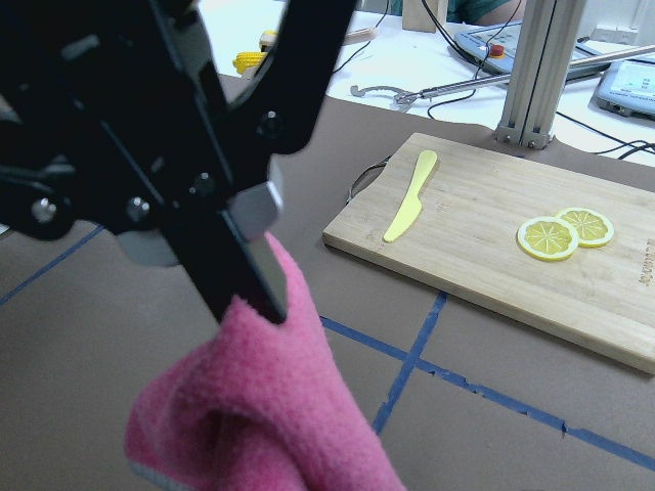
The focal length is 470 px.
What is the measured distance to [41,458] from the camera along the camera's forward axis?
36.7 cm

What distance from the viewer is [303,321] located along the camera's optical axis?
154 millimetres

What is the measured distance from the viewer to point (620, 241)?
1.569ft

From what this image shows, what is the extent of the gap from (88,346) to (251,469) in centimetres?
37.4

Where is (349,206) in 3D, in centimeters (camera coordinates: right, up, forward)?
(2.4, 4.4, 54.7)

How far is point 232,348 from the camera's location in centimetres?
13.4

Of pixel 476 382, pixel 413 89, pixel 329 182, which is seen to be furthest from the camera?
pixel 413 89

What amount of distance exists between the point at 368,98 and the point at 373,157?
404mm

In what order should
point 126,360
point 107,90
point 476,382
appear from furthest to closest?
point 126,360 > point 476,382 > point 107,90

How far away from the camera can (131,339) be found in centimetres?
44.5

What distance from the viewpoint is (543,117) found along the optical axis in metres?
0.605

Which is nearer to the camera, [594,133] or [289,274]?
[289,274]

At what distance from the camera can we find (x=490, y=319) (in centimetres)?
43.6

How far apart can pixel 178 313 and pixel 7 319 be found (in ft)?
0.574

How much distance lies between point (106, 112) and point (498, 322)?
1.318 feet

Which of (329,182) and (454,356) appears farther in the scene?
(329,182)

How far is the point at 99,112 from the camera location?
3.97 inches

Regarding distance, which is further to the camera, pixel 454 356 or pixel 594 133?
pixel 594 133

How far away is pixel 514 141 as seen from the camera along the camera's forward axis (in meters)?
0.637

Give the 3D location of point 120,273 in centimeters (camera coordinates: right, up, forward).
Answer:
(-22.5, -3.2, 51.0)

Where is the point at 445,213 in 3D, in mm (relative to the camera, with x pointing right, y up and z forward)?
(130, 34, 527)

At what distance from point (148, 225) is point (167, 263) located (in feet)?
0.071

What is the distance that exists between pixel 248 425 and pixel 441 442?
0.265 meters
